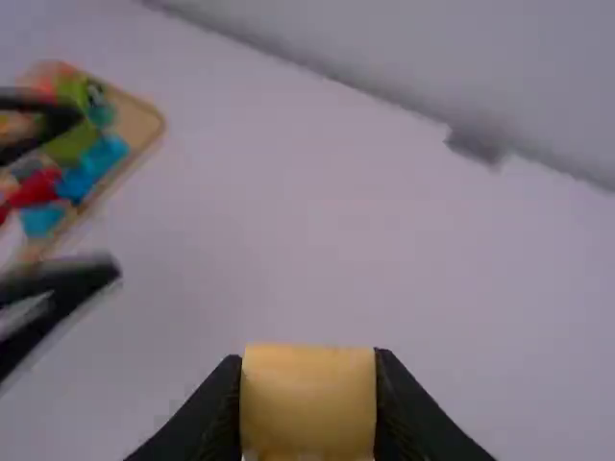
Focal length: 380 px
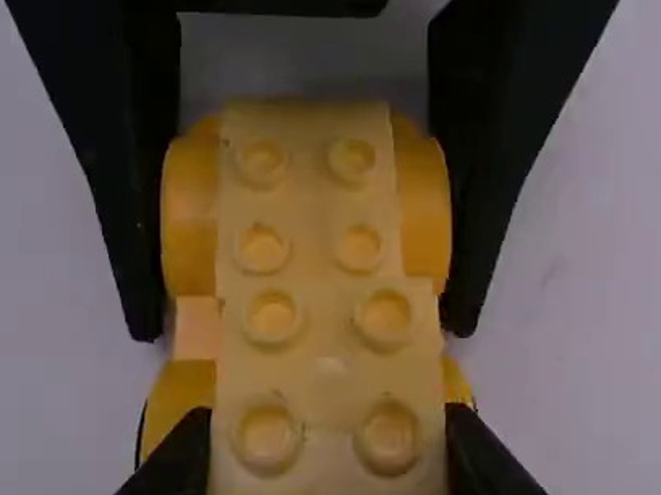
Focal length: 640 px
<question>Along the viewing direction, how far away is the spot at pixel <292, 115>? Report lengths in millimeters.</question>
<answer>Approximately 114 millimetres.</answer>
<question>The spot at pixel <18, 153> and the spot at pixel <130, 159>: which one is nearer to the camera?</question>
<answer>The spot at pixel <130, 159>.</answer>
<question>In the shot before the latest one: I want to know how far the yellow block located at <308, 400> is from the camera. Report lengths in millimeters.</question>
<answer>Approximately 83 millimetres.</answer>
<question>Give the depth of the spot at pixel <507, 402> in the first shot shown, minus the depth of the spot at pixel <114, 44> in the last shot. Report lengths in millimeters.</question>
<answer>217 millimetres.</answer>
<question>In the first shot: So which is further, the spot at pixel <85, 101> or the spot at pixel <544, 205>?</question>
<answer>The spot at pixel <85, 101>.</answer>
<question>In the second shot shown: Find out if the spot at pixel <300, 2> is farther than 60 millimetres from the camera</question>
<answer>Yes.</answer>
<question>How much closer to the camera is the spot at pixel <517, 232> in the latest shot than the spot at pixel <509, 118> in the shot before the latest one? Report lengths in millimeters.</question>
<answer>272 millimetres.</answer>
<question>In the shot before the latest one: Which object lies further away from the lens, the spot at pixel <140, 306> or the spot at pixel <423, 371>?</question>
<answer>The spot at pixel <140, 306>.</answer>
